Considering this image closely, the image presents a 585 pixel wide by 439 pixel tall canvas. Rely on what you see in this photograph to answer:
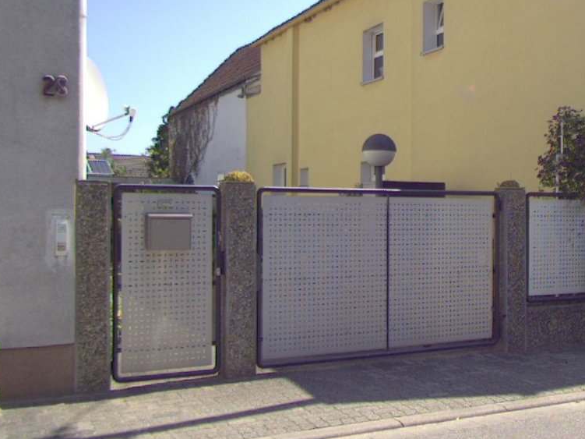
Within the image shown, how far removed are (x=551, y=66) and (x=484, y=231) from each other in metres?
4.23

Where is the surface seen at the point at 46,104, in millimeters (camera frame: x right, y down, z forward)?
(-1955, -891, 6489)

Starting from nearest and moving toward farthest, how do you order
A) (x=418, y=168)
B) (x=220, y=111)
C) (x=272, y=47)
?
(x=418, y=168), (x=272, y=47), (x=220, y=111)

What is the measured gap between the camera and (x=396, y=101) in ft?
52.4

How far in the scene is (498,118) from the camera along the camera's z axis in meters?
12.6

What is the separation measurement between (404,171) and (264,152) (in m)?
8.13

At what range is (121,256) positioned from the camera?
688 cm

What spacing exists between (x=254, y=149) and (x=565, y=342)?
1633cm

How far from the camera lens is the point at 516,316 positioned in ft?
27.4

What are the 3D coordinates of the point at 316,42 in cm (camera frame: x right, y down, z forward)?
(64, -437, 1970)

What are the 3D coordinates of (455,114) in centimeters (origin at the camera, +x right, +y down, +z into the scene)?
(298, -186, 1380)

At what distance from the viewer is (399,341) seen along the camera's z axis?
27.8 feet

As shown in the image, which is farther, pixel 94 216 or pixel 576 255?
pixel 576 255

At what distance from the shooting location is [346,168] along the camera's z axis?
1814cm

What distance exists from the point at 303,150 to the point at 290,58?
252 centimetres

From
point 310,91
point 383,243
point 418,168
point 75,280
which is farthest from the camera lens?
point 310,91

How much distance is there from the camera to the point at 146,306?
6936mm

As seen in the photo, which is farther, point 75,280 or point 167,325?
point 167,325

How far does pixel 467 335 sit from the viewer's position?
8.65 m

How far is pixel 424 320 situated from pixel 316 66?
1261cm

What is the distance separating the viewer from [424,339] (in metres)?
8.09

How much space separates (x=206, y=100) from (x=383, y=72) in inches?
520
